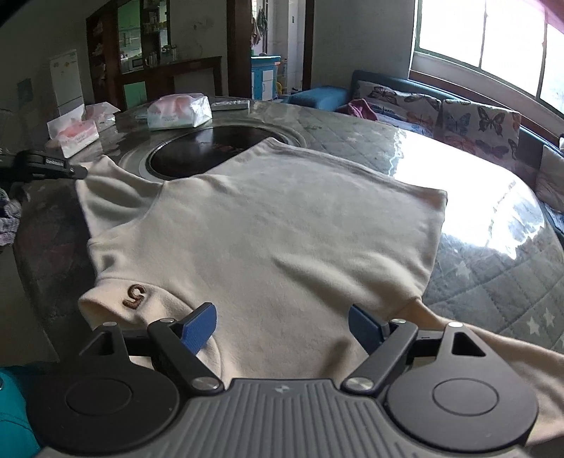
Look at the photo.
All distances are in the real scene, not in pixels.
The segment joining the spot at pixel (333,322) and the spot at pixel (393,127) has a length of 0.550 m.
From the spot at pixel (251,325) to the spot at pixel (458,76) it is 2.794 m.
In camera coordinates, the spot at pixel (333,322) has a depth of 0.168 m.
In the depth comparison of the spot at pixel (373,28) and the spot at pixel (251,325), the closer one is the spot at pixel (251,325).
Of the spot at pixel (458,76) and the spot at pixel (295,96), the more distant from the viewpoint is the spot at pixel (458,76).
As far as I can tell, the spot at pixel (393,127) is 0.541 m from the camera.
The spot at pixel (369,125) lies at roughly 0.527 m from the camera.
